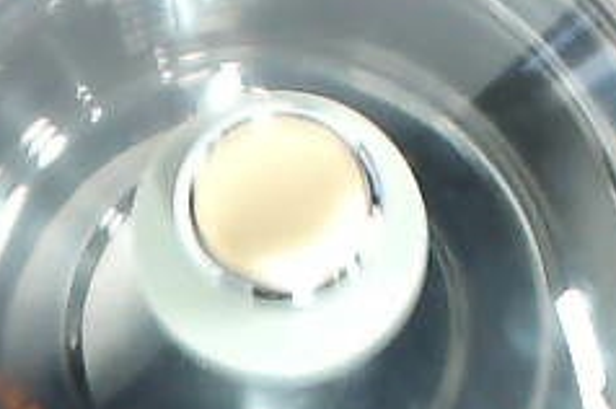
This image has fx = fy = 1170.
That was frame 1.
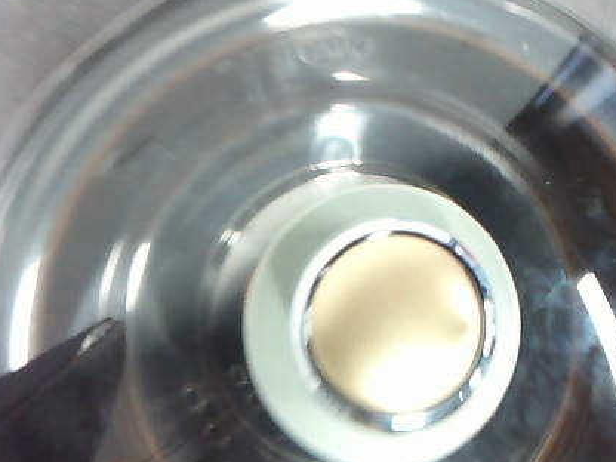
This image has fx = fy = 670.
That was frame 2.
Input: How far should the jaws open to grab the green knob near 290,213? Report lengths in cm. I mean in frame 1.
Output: My estimate is 7.1 cm.
